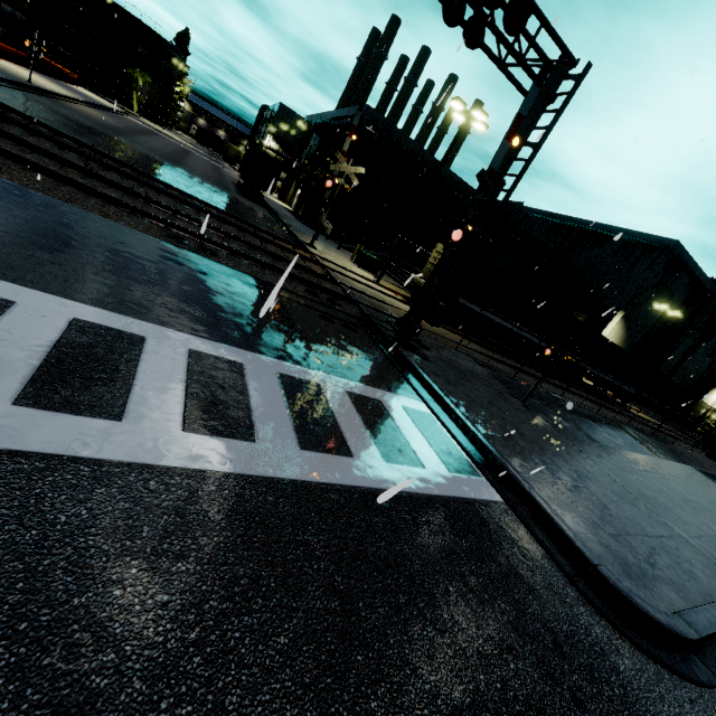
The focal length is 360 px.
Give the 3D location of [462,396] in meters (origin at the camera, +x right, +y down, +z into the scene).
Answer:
(2.74, 1.01, 9.38)

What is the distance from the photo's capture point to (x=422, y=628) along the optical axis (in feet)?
10.6

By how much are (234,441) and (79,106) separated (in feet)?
119

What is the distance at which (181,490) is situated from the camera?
3.22 m

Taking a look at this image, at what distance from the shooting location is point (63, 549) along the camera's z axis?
7.86ft

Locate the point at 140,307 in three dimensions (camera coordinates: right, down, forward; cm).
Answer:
(-345, -81, 568)

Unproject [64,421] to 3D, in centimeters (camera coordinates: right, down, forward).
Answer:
(-266, 57, 324)

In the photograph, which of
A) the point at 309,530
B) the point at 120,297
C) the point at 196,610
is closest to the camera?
the point at 196,610

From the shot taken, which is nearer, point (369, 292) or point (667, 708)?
point (667, 708)

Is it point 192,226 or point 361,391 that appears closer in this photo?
point 361,391

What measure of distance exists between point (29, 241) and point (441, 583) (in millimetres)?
7742

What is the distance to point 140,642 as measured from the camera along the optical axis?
7.16 ft

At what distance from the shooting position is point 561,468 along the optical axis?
827cm

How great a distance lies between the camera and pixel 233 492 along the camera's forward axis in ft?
11.4

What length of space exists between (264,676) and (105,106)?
51383 millimetres

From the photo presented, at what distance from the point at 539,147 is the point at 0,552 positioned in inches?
528

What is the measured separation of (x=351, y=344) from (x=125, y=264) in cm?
522

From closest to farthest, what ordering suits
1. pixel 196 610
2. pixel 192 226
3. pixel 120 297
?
pixel 196 610
pixel 120 297
pixel 192 226

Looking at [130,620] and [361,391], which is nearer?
[130,620]

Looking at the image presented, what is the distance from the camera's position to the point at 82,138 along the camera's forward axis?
16109mm

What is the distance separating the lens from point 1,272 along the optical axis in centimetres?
468

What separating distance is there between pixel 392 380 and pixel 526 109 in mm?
7304

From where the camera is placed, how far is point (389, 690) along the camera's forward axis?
264 centimetres
